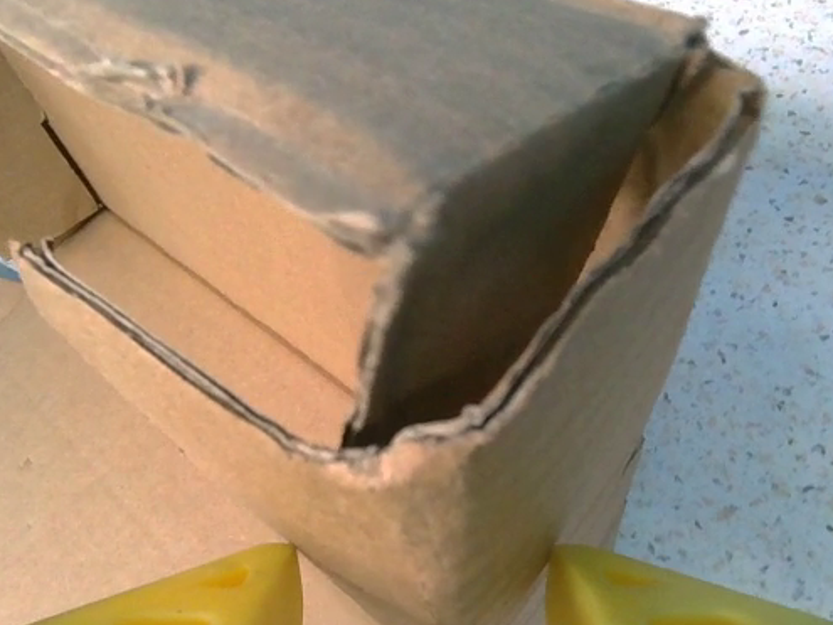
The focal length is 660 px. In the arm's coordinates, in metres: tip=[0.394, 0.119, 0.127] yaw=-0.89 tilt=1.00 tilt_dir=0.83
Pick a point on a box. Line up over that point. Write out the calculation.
Box: at (512, 477)
Going straight down, the gripper lands at: (422, 576)
Gap right in the image ≈ 0.017 m
Gap up in the image ≈ 0.005 m
Image right, in the arm's axes = (cos(yaw), sin(yaw)) = (cos(-0.89), sin(-0.89)) = (0.629, -0.777)
Image up, in the arm's axes = (-sin(yaw), cos(yaw)) = (0.777, 0.629)
Move = gap right * image right + gap up * image up = 0.017 * (0.629, -0.777) + 0.005 * (0.777, 0.629) = (0.015, -0.010) m
Goal = tip + move = (0.394, 0.119) + (0.015, -0.010) = (0.409, 0.109) m
Distance to move = sqrt(0.015^2 + (-0.010)^2) = 0.018 m
Lined up to begin with (within 0.02 m)? 0.018 < 0.02, so yes
